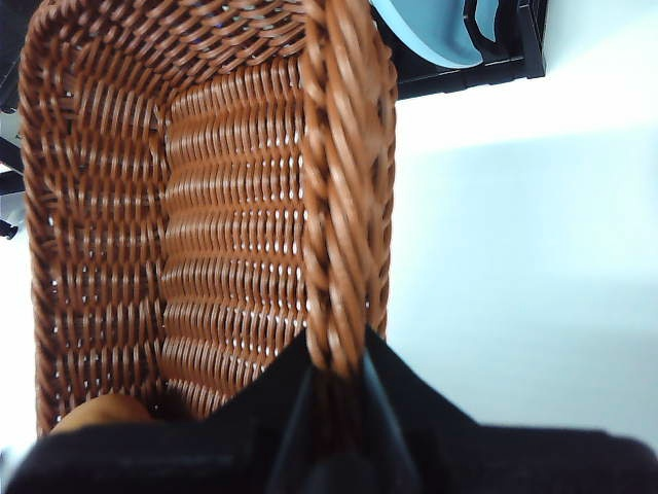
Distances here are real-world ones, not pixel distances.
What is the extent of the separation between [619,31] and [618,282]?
0.241 m

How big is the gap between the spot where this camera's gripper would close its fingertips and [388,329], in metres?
0.274

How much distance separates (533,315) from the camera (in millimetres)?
339

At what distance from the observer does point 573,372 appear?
1.019 feet

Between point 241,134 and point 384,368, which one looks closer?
point 384,368

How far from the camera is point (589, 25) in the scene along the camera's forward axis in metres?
0.431

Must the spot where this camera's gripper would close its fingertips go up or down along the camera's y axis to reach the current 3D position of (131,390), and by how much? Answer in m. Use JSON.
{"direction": "down", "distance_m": 0.042}

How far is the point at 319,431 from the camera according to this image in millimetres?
107

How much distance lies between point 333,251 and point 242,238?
0.113 m

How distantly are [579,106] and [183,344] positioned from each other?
369mm

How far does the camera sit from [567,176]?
0.375 metres

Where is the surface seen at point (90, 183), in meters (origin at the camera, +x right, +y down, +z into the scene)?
(-0.121, -0.030, 0.228)

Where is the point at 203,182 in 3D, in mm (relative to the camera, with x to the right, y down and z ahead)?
(-66, -31, 229)

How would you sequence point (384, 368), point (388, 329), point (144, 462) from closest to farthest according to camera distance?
point (144, 462) < point (384, 368) < point (388, 329)

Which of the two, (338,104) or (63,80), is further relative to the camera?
(63,80)

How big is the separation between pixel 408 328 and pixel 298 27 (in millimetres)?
261

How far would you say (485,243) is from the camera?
383 mm

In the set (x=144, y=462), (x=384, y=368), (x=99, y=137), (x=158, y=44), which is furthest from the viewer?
(x=99, y=137)

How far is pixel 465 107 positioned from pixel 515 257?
6.91 inches

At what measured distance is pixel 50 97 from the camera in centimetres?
21.4

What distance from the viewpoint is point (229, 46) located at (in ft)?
0.671

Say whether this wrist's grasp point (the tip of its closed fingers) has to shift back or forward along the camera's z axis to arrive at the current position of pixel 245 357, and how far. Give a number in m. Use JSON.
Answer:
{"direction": "forward", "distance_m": 0.082}

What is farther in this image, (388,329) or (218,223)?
(388,329)

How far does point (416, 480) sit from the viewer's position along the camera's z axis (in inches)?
2.79

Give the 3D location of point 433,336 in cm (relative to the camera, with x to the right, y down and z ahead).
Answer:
(7.6, 7.2, 36.9)

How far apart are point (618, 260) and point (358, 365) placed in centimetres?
29.3

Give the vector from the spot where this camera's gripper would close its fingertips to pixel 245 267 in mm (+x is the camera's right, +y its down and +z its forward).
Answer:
(-42, -20, 85)
